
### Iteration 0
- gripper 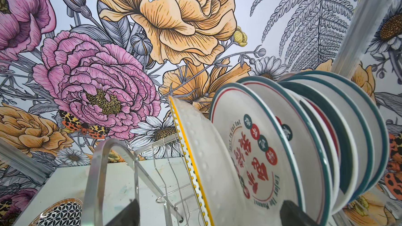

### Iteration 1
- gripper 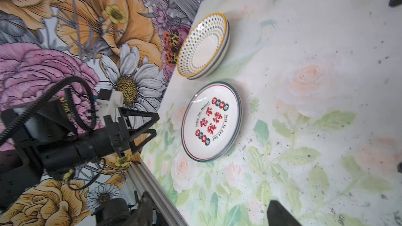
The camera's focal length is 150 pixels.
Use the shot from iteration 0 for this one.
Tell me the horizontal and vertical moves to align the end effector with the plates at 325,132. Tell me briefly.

10.9 cm to the right and 1.7 cm up.

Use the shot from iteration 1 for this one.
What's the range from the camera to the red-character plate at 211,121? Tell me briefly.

Depth: 39.5 cm.

